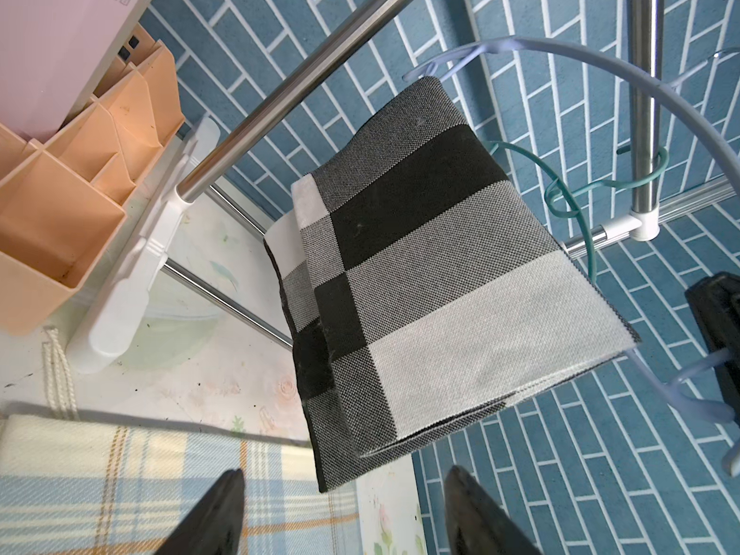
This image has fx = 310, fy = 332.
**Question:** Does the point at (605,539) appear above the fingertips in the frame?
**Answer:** No.

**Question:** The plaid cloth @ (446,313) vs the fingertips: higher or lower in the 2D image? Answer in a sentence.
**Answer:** In the 2D image, the plaid cloth @ (446,313) appears higher than the fingertips.

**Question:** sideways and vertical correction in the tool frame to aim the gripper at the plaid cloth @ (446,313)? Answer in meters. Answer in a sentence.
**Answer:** It's 0.081 m to the right and 0.038 m down.

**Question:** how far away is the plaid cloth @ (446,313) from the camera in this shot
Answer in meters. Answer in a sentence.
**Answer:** That's 0.249 m.

